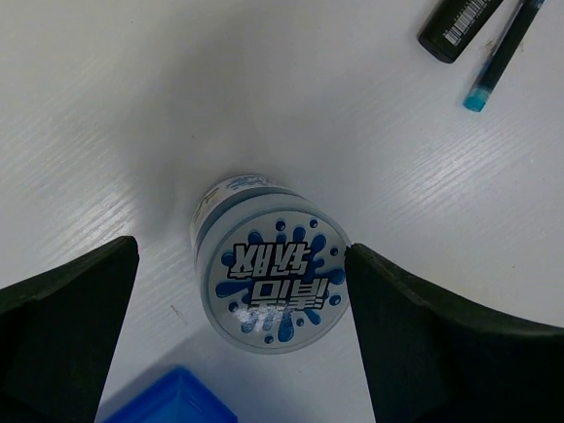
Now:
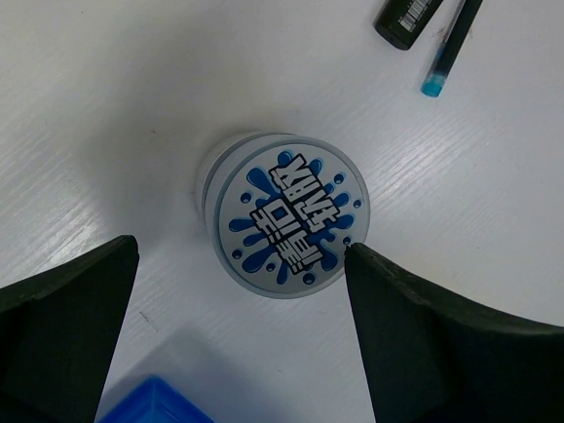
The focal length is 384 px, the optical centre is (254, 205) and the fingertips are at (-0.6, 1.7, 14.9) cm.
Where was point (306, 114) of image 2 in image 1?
[340, 125]
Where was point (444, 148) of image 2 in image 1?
[484, 164]
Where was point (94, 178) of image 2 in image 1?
[136, 178]
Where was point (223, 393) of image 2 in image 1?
[245, 388]
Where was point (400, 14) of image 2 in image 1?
[446, 27]
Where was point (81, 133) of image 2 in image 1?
[126, 135]
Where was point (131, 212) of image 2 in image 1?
[165, 211]
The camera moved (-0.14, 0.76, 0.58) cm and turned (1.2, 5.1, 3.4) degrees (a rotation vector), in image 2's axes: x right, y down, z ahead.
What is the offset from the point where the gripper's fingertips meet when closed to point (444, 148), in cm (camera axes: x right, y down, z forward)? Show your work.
In image 1: (484, 164)
Lens distortion: small
Corrected for the turn = (484, 164) rotated by (-1.2, -5.1, -3.4) degrees = (437, 162)
Parallax in y = 162 - 148 = 14 px
Pixels from centre = 162 - 205 = -43 px
Depth = (focal length * move down - pixels from centre * move ahead) / parallax = (384 * 0.76 - (-43) * 0.58) / 14 = (291.84 - (-24.94)) / 14 = 316.78 / 14 = 22.6 cm
Right of the camera = (x - centre x) * depth / focal length = (444 - 254) * 22.6 / 384 = 11.2 cm
Down from the camera = (y - centre y) * depth / focal length = (148 - 205) * 22.6 / 384 = -3.4 cm
Offset = (right, down, depth) - fingertips = (11.2, -3.4, 22.6) - (-0.6, 1.7, 14.9) = (11.8, -5.1, 7.7) cm
Between the fingers? no
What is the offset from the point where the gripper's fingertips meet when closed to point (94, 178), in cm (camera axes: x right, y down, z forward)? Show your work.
In image 1: (136, 178)
Lens distortion: small
Corrected for the turn = (136, 178) rotated by (-1.2, -5.1, -3.4) degrees = (96, 194)
Parallax in y = 194 - 178 = 16 px
Pixels from centre = 194 - 205 = -11 px
Depth = (focal length * move down - pixels from centre * move ahead) / parallax = (384 * 0.76 - (-11) * 0.58) / 16 = (291.84 - (-6.38)) / 16 = 298.22 / 16 = 18.6 cm
Right of the camera = (x - centre x) * depth / focal length = (94 - 254) * 18.6 / 384 = -7.8 cm
Down from the camera = (y - centre y) * depth / focal length = (178 - 205) * 18.6 / 384 = -1.3 cm
Offset = (right, down, depth) - fingertips = (-7.8, -1.3, 18.6) - (-0.6, 1.7, 14.9) = (-7.2, -3.0, 3.7) cm
Between the fingers? no
